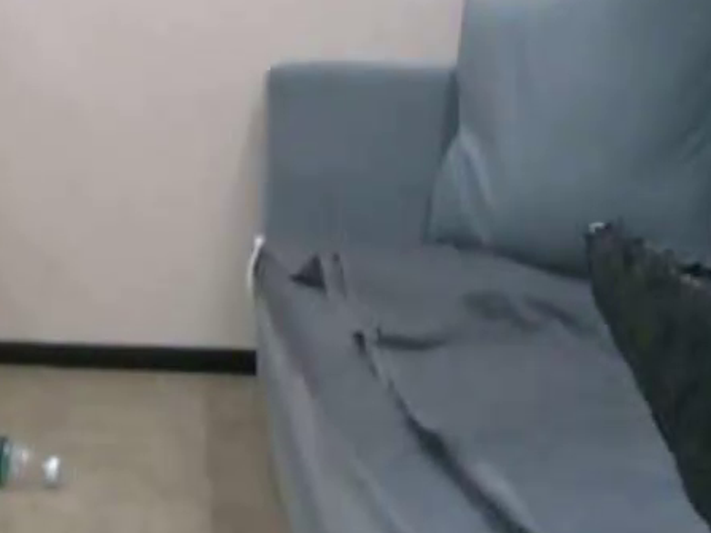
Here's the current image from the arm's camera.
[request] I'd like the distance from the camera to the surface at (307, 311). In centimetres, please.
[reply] Looks like 104.7 centimetres.
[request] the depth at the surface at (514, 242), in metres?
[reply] 1.503 metres from the camera.
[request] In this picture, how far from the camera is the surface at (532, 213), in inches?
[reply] Approximately 57.5 inches.
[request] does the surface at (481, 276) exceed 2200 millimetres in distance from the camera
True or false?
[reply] False.
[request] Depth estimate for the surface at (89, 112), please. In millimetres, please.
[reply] 1803 millimetres.
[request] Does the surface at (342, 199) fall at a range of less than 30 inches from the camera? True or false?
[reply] False.
